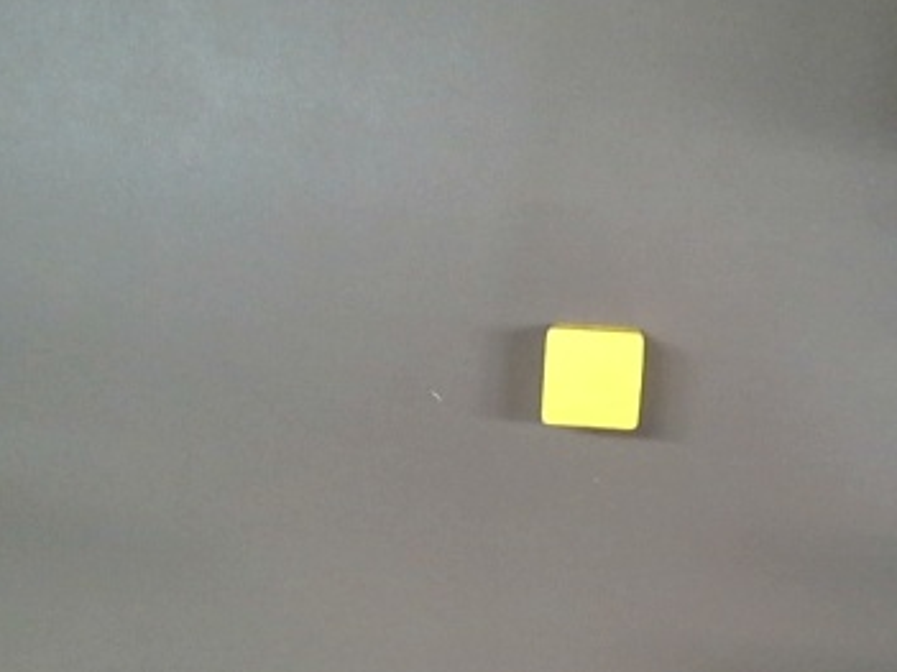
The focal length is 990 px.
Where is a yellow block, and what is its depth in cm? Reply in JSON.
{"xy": [596, 361], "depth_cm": 51.5}
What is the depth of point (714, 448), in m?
0.558
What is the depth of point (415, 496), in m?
0.569
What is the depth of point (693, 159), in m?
0.526
